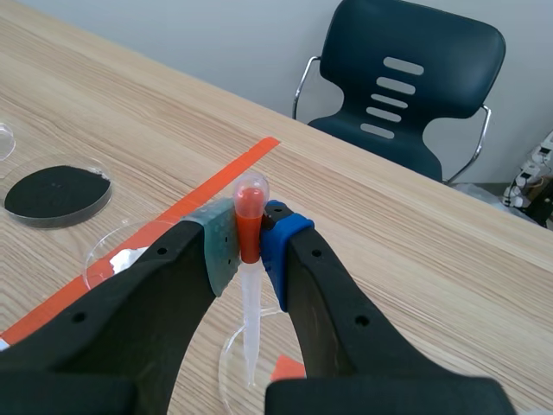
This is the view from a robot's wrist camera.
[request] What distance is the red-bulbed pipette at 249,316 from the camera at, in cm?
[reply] It's 13.8 centimetres away.
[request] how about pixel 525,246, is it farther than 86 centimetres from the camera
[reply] No.
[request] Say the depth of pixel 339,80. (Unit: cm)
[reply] Estimated at 98.9 centimetres.
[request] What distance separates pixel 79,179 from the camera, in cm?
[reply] The depth is 32.2 centimetres.
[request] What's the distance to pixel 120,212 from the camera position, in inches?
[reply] The camera is 12.0 inches from pixel 120,212.
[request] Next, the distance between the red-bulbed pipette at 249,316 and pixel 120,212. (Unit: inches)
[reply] roughly 8.5 inches
